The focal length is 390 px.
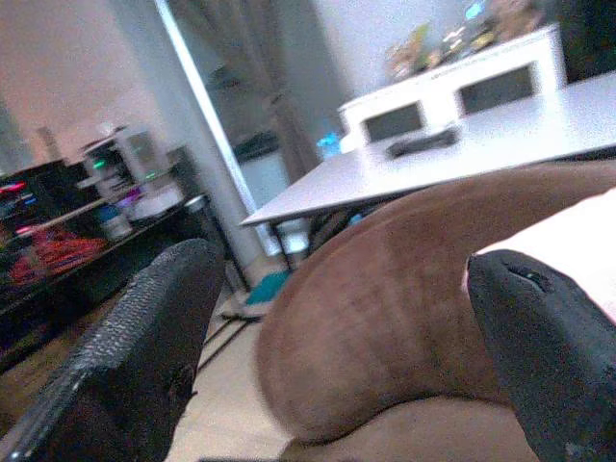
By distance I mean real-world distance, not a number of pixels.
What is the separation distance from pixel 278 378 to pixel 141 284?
27.14 inches

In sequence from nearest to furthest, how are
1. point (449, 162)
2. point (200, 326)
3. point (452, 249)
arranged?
point (200, 326)
point (452, 249)
point (449, 162)

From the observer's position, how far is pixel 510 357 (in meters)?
0.083

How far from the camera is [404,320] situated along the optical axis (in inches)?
27.95

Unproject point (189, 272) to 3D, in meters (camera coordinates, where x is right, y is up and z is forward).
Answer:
(-0.024, -0.009, 0.078)

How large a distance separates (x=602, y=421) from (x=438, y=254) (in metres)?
0.642

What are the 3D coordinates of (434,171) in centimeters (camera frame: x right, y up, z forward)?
(27.6, 12.8, 86.9)

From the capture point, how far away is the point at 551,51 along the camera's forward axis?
1.133m

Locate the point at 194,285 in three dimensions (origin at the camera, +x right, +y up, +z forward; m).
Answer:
(-0.024, -0.011, 0.080)

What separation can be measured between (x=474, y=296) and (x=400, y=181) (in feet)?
2.698

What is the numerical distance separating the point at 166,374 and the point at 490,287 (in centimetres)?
7.0

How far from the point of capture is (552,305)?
7.0 cm

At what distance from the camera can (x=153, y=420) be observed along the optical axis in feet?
0.223

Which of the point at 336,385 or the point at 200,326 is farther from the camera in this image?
the point at 336,385

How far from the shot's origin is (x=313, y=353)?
0.712 m

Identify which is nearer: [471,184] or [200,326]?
[200,326]

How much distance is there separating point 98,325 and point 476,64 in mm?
1408

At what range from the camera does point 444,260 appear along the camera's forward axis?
67.5 cm

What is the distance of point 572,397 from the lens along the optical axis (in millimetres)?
65

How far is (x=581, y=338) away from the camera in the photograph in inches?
2.50

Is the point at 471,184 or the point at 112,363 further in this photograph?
the point at 471,184

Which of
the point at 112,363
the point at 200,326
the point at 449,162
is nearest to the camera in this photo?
the point at 112,363
